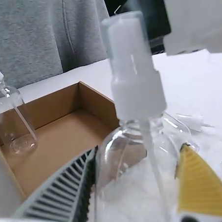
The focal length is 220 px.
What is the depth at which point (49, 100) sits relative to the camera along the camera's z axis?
1.249 feet

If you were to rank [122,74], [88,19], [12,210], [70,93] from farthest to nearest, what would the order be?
[88,19]
[70,93]
[12,210]
[122,74]

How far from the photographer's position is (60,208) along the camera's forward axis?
8.5cm

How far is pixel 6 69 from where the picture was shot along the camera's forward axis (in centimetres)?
49.1

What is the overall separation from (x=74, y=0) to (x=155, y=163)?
0.51 m

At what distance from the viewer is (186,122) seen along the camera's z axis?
1.163ft

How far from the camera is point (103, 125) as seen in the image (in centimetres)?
38.0

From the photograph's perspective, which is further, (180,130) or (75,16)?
(75,16)

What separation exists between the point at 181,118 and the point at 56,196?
31.4cm

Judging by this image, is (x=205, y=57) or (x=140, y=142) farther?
(x=205, y=57)

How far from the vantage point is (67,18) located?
52.9 centimetres

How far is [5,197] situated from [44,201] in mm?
244

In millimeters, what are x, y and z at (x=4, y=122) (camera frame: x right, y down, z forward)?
(-143, 16, 305)

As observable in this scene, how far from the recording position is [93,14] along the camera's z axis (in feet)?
1.82

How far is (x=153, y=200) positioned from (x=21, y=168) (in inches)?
10.44

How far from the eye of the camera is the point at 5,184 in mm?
306

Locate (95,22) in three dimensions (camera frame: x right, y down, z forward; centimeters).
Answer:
(-3.9, -22.6, 56.6)

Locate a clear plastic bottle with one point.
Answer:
[127,154]
